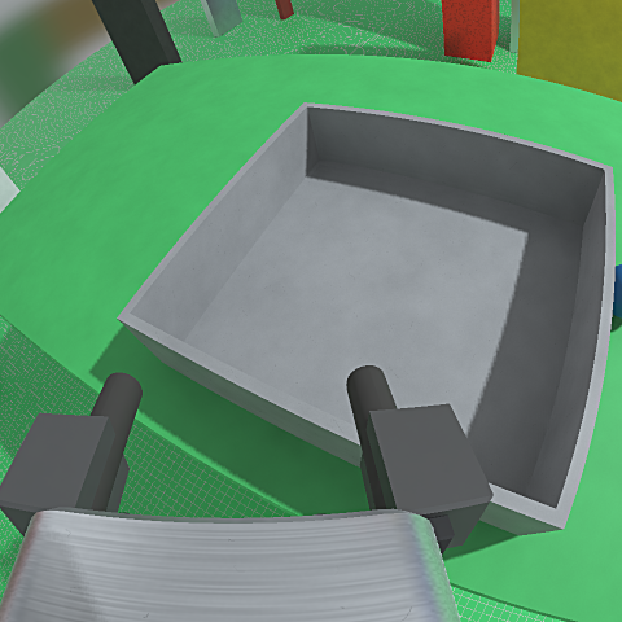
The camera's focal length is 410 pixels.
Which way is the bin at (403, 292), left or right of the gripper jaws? right
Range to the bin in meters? 0.309 m
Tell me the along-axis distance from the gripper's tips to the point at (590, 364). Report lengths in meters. 0.035 m
